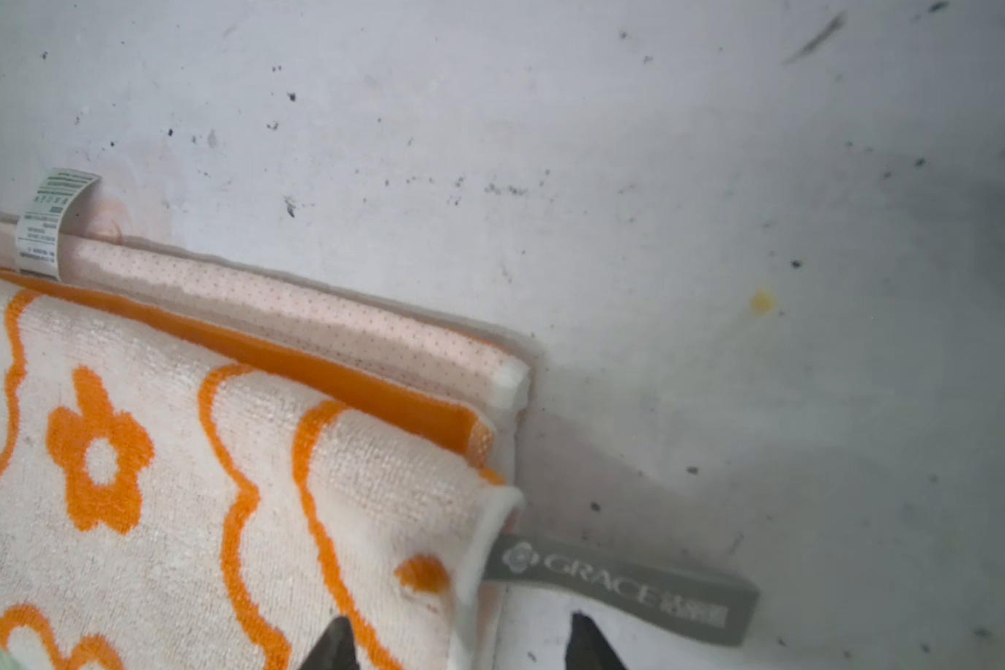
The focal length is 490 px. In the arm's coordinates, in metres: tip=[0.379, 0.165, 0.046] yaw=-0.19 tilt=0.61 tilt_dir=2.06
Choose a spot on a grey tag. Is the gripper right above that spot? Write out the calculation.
Grey tag: pixel (700, 606)
Going straight down, the gripper lands at: (470, 622)
Offset right in the image ≈ 0.044 m
Offset up in the image ≈ 0.001 m
Image right, in the arm's axes = (cos(yaw), sin(yaw)) = (cos(-0.19), sin(-0.19)) = (0.982, -0.189)
Image up, in the arm's axes = (-sin(yaw), cos(yaw)) = (0.189, 0.982)
Move = offset right × image right + offset up × image up = 0.044 × (0.982, -0.189) + 0.001 × (0.189, 0.982) = (0.043, -0.007) m
Goal = tip + move = (0.379, 0.165) + (0.043, -0.007) = (0.422, 0.158) m
Distance to move = √(0.043² + (-0.007)²) = 0.044 m
Lined up (within 0.02 m)? 0.044 ≥ 0.02, so no
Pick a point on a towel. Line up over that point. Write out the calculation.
Towel: pixel (154, 485)
Going straight down, the gripper lands at: (470, 622)
Offset right in the image ≈ -0.104 m
Offset up in the image ≈ 0.017 m
Image right, in the arm's axes = (cos(yaw), sin(yaw)) = (cos(-0.19), sin(-0.19)) = (0.982, -0.189)
Image up, in the arm's axes = (-sin(yaw), cos(yaw)) = (0.189, 0.982)
Move = offset right × image right + offset up × image up = -0.104 × (0.982, -0.189) + 0.017 × (0.189, 0.982) = (-0.099, 0.036) m
Goal = tip + move = (0.379, 0.165) + (-0.099, 0.036) = (0.280, 0.201) m
Distance to move = √((-0.099)² + 0.036²) = 0.105 m
Already lined up (within 0.02 m)? 0.105 ≥ 0.02, so no
